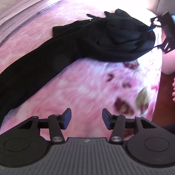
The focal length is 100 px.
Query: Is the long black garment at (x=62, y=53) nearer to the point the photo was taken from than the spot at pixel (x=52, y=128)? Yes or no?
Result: no
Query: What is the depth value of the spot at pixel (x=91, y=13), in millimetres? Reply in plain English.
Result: The spot at pixel (x=91, y=13) has a depth from the camera of 462 millimetres.
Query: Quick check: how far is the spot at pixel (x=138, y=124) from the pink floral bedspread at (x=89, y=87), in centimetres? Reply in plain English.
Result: The distance from the spot at pixel (x=138, y=124) to the pink floral bedspread at (x=89, y=87) is 19.4 centimetres.
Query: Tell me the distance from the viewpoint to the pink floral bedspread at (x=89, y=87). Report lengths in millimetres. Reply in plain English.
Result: The pink floral bedspread at (x=89, y=87) lies at roughly 266 millimetres from the camera.
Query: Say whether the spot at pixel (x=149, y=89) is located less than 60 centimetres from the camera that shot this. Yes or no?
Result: yes
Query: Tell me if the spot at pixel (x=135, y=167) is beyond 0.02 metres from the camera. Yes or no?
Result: yes
